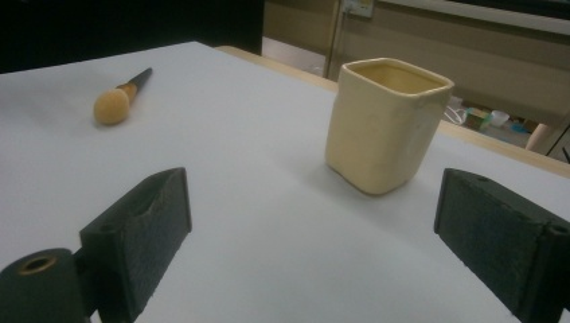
Comparing pixel x=272, y=226 with pixel x=63, y=113, the object at greater depth is pixel x=63, y=113.
The scene depth at pixel x=129, y=140 is 33.5 centimetres.
Depth-wise, pixel x=390, y=39 exceeds pixel x=196, y=217 by 126.7 centimetres.
Measured from the camera, pixel x=343, y=146 is 28.8 centimetres away.
The actual distance between pixel x=272, y=226 and pixel x=45, y=214 is close to 18.7 centimetres.
